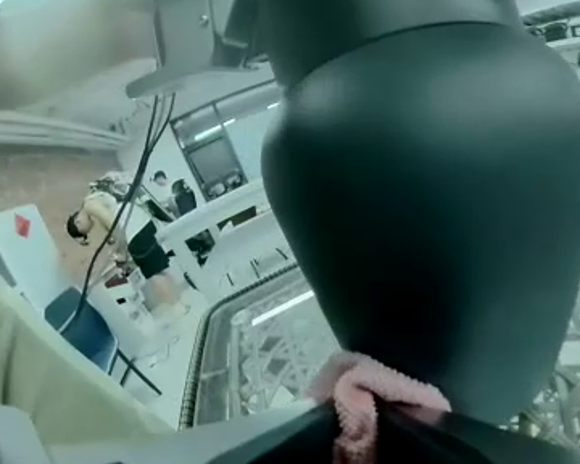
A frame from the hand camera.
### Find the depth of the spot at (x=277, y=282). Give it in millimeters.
380

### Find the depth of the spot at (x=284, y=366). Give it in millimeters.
216

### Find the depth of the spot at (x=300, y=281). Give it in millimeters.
359

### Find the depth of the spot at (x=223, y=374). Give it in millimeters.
242

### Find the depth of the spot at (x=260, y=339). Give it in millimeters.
273

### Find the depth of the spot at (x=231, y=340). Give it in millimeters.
293

